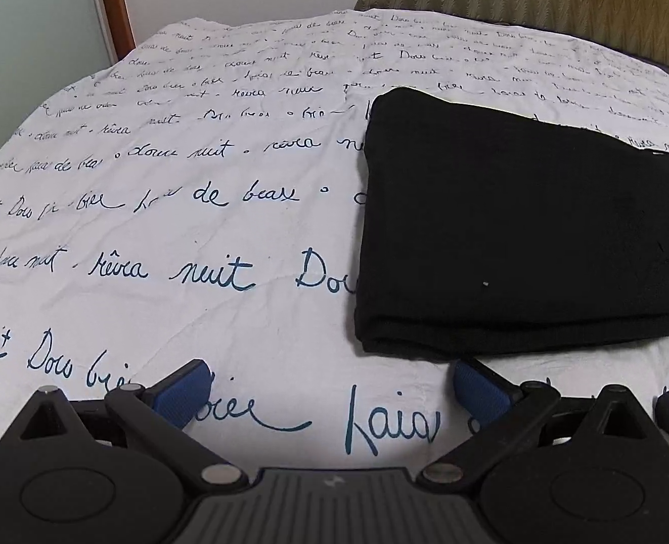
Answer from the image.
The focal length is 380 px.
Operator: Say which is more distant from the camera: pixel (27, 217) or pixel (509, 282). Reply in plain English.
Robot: Pixel (27, 217), I'd say.
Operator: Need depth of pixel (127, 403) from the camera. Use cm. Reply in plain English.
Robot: It's 8.2 centimeters away.
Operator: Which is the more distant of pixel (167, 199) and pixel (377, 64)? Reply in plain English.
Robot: Pixel (377, 64).
